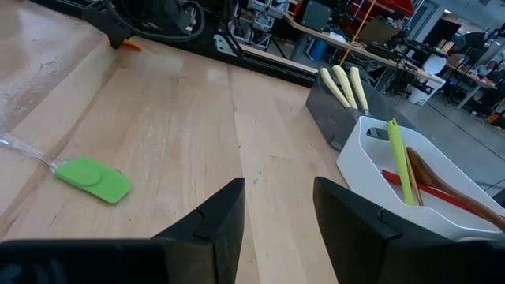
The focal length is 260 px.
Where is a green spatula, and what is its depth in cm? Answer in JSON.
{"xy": [87, 173], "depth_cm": 23.1}
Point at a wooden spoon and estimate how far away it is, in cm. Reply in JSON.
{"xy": [427, 177], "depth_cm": 35.1}
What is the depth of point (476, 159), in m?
3.190
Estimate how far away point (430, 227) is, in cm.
25.3
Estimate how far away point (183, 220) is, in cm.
6.8
